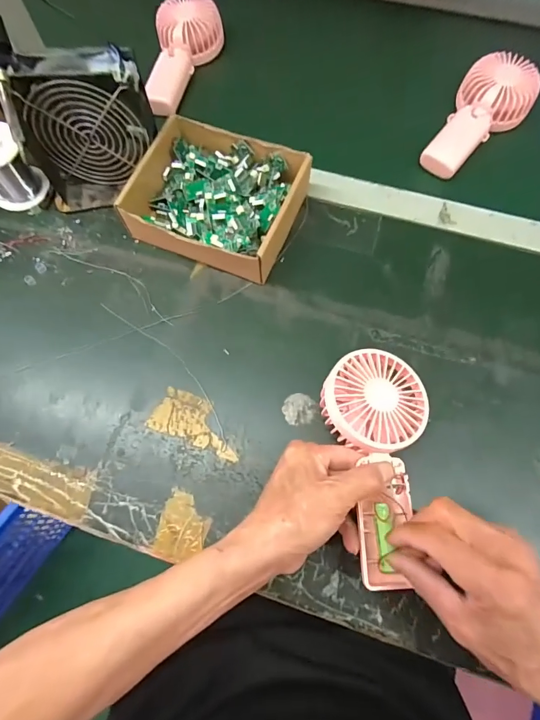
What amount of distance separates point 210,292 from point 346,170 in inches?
19.78

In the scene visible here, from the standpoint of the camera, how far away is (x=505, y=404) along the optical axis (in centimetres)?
37.0

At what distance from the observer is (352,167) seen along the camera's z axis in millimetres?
754

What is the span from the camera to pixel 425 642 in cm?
30.9

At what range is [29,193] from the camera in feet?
1.484

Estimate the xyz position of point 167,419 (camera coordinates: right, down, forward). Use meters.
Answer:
(-0.098, 0.057, 0.372)

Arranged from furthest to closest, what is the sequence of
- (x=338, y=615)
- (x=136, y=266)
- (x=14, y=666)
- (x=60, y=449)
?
(x=136, y=266) > (x=60, y=449) > (x=338, y=615) > (x=14, y=666)

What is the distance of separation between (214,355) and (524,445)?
0.303 m

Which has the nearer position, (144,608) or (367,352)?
(144,608)

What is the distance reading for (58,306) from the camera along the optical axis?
40.8 centimetres

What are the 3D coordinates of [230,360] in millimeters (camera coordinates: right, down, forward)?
(-40, 0, 386)

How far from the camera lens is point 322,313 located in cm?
40.4

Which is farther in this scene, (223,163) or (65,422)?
(223,163)

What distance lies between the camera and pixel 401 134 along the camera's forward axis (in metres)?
0.693

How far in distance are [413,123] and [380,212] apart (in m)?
0.358

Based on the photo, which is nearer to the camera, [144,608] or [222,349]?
[144,608]

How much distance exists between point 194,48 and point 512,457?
24.46 inches

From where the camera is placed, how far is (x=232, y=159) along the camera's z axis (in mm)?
439

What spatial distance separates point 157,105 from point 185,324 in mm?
298

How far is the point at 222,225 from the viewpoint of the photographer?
412mm

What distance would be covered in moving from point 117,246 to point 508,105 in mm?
490

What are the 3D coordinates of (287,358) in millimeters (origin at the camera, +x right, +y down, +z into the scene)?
(18, -2, 389)

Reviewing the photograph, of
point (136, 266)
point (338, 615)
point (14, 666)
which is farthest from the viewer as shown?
point (136, 266)
